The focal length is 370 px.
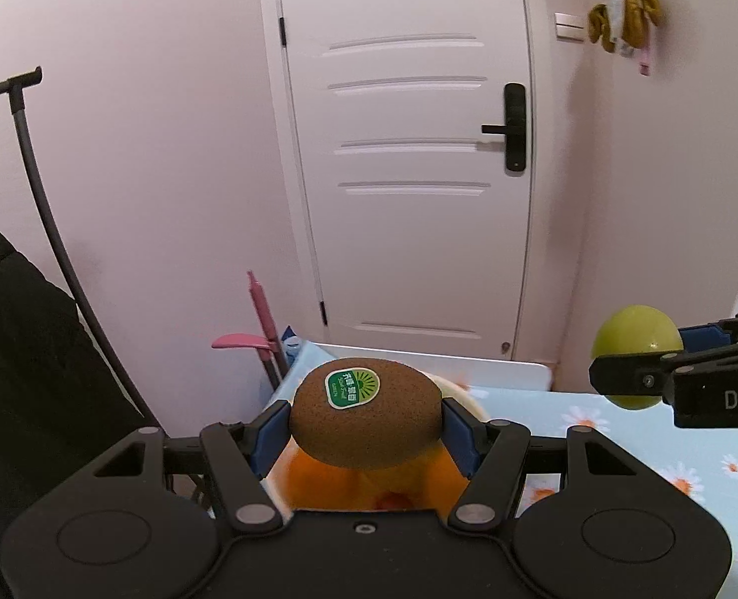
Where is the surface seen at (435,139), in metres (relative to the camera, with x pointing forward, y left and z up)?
(1.063, -0.203, 0.494)

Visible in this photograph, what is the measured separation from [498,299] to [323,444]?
4.078 ft

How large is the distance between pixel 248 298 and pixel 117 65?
0.77 metres

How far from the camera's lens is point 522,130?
0.96 metres

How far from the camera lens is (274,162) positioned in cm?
116.3

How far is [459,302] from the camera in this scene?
4.347 ft

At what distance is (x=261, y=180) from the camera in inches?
43.59

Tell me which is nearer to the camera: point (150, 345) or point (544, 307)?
point (150, 345)

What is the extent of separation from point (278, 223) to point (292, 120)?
0.36m

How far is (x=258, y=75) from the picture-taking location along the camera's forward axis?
0.99 metres

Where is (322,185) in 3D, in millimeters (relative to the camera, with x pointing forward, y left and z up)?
(1235, 157, 393)

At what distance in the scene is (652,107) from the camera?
0.50 meters

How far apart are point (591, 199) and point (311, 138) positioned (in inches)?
36.07

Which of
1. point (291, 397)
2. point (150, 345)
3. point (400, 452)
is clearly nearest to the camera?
point (400, 452)

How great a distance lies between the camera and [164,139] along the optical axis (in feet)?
2.27

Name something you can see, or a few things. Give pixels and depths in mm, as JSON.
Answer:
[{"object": "white door", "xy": [411, 175], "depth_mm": 1142}, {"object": "oranges", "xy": [331, 482], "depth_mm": 252}, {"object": "brown kiwi", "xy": [365, 413], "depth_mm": 127}, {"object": "counter", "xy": [620, 425], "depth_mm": 308}]

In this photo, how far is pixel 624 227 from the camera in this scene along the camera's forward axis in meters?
0.73

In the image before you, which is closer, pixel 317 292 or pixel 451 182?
pixel 451 182
